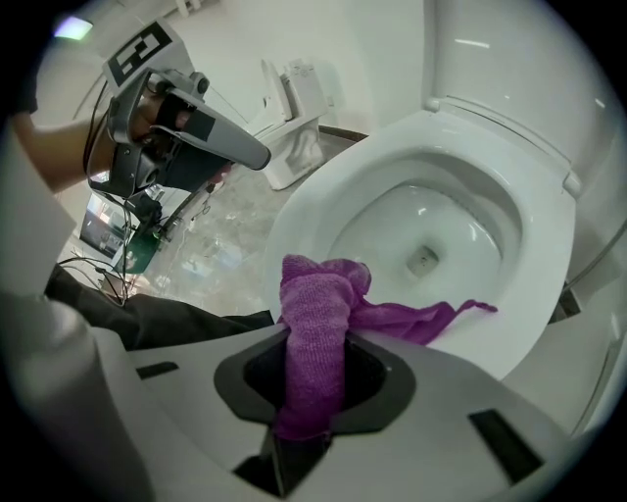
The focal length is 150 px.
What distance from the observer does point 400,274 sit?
0.386 meters

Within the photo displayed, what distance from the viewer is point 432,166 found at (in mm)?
237

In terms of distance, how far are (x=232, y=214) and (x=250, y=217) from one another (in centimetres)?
29.2

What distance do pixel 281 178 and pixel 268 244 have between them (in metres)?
1.029

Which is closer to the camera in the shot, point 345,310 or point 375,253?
point 345,310

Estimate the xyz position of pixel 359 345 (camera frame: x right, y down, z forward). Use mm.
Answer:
(22, 49, 68)

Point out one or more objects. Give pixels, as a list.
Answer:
- toilet seat [549,236]

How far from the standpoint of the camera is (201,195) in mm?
1967

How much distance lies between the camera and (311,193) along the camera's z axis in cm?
20.4

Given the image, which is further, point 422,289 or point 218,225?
point 218,225

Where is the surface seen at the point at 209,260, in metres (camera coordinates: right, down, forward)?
(-0.868, 0.073, 1.043)

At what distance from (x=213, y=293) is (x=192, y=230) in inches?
43.95

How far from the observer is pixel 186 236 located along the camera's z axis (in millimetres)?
1464

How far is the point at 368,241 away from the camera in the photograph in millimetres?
363

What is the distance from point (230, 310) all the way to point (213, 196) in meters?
1.663

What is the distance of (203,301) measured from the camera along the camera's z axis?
2.854ft

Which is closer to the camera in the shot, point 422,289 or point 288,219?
point 288,219

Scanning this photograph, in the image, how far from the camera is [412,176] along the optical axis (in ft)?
0.902
